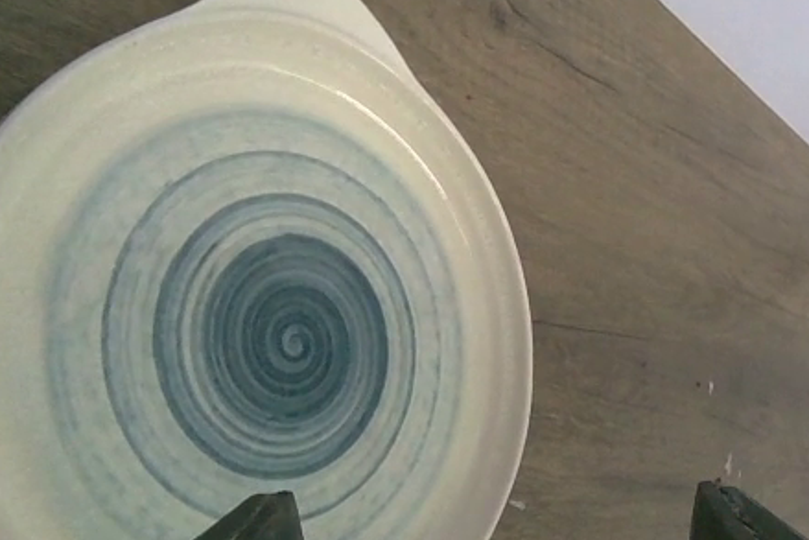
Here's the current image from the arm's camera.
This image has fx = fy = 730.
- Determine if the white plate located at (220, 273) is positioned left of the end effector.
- Yes.
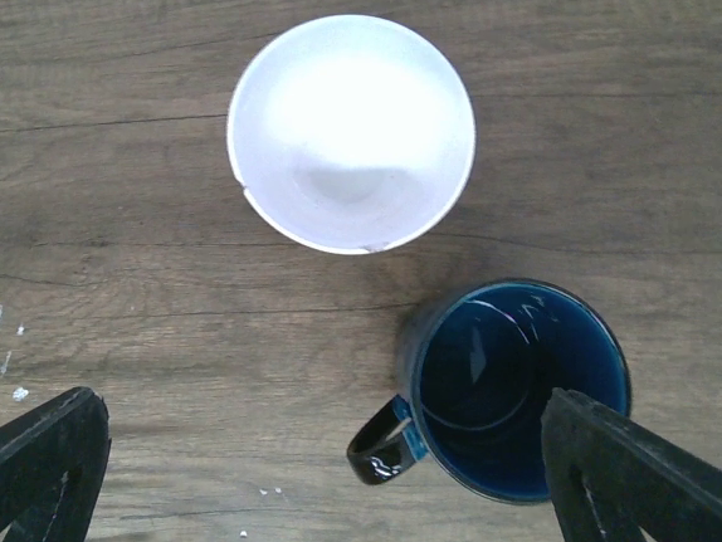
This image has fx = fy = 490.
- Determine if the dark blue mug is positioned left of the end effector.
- No.
